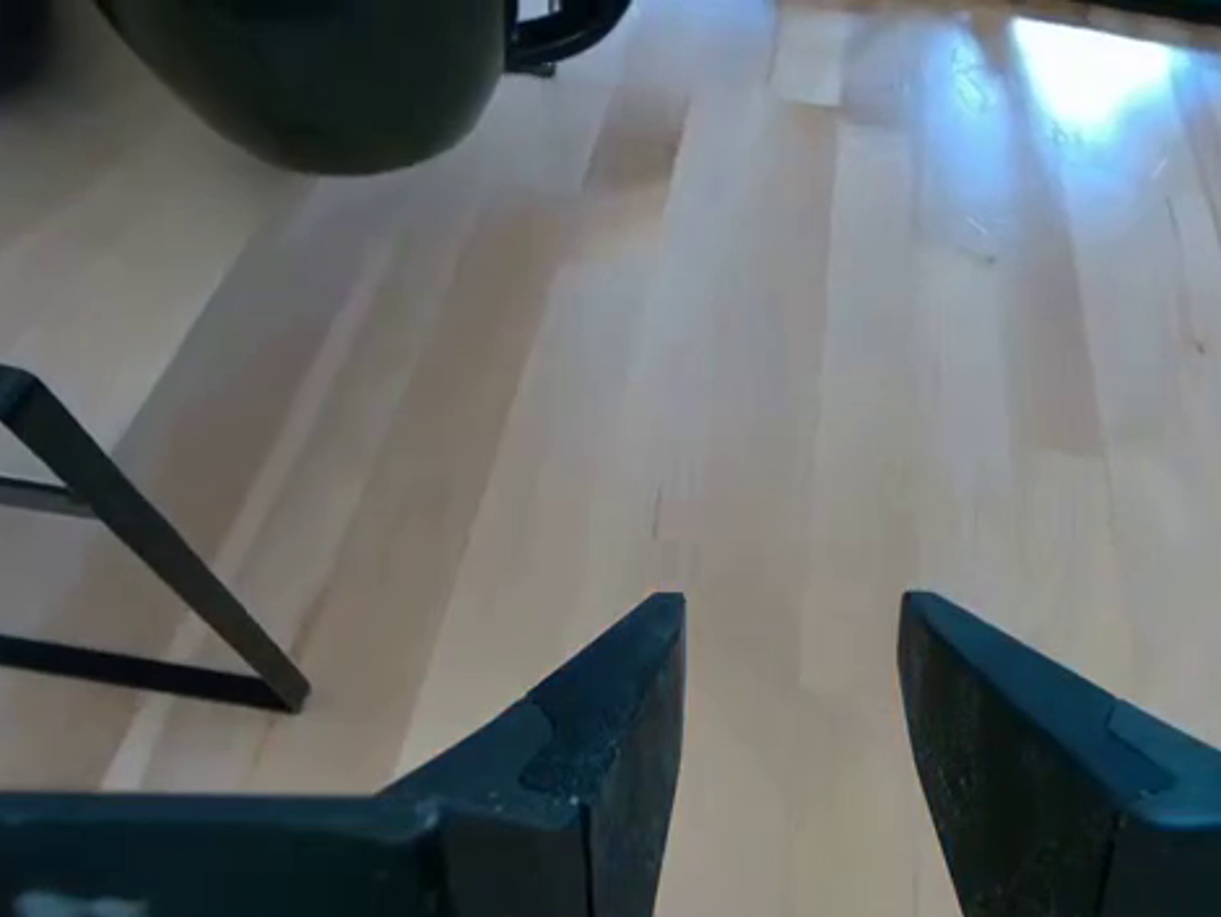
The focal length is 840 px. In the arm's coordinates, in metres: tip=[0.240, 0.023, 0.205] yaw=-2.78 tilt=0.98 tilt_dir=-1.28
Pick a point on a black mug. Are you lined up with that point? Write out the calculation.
Black mug: at (344, 87)
Going straight down, the gripper lands at: (671, 905)
Gap right in the image ≈ -0.096 m
Gap up in the image ≈ 0.139 m
Image right, in the arm's axes = (cos(yaw), sin(yaw)) = (cos(-2.78), sin(-2.78)) = (-0.935, -0.354)
Image up, in the arm's axes = (-sin(yaw), cos(yaw)) = (0.354, -0.935)
Move = gap right * image right + gap up * image up = -0.096 * (-0.935, -0.354) + 0.139 * (0.354, -0.935) = (0.139, -0.096) m
Target = tip + move = (0.240, 0.023) + (0.139, -0.096) = (0.379, -0.073) m
Length of the move = sqrt(0.139^2 + (-0.096)^2) = 0.169 m
Lined up (within 0.02 m)? 0.169 >= 0.02, so no
